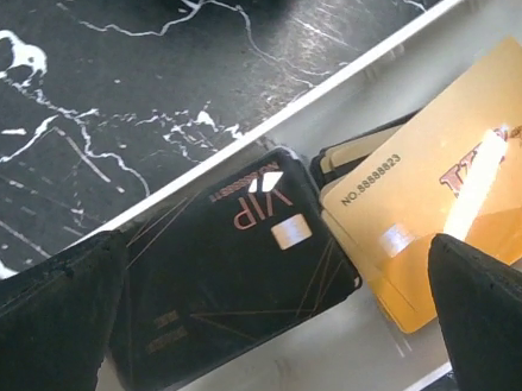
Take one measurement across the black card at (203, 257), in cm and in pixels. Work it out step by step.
Physical size ≈ 5.3 cm
Opposite edges: (177, 208), (252, 348)
Apparent size = √((252 - 177)² + (348 - 208)²) = 159 px
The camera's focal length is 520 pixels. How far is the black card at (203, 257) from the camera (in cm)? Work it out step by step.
Depth = focal length · physical size / apparent size = 520 · 5.3 / 159 = 17.3 cm
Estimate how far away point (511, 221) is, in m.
0.18
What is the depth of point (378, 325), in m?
0.22
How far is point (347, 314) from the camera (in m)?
0.24
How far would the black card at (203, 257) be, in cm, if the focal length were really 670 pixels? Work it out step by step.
Depth = focal length · physical size / apparent size = 670 · 5.3 / 159 = 22.3 cm
